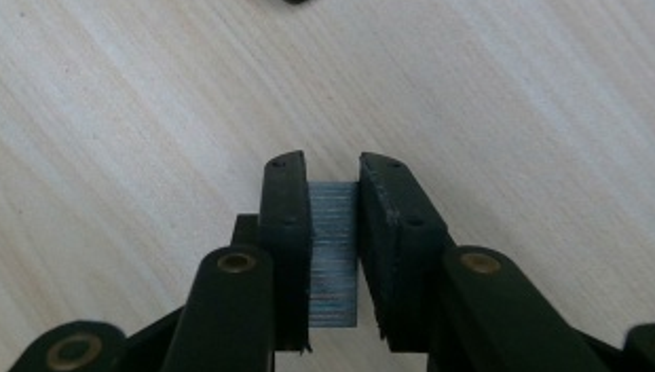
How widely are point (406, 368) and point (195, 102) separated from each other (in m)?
0.095

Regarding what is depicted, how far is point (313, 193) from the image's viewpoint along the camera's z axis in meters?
0.102

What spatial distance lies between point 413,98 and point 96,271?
10.2 cm

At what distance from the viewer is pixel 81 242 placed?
128 millimetres

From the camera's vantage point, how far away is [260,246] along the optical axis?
77 mm

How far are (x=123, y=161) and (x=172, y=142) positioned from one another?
0.015 m

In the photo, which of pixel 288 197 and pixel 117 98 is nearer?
pixel 288 197

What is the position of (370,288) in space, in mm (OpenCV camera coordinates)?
(8, 20, 92)

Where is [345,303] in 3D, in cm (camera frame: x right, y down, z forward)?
(0.4, 2.6, 10.5)

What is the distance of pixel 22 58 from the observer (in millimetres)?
124

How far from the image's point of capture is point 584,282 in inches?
5.14

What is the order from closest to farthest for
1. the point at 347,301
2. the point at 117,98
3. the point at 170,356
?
the point at 170,356 → the point at 347,301 → the point at 117,98

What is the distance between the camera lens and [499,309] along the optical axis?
6.3 cm

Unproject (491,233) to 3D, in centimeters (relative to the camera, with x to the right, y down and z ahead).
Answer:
(4.4, 1.3, 12.9)

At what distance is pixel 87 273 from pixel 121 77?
0.057 meters

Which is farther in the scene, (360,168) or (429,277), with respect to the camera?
(360,168)

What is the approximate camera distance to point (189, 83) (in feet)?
0.410

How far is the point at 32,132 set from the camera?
125mm

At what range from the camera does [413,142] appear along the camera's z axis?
12.7 cm

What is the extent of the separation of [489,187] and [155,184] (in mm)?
93

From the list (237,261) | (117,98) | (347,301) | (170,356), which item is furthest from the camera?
(117,98)

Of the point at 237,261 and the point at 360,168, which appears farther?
the point at 360,168

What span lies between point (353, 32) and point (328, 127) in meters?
0.027
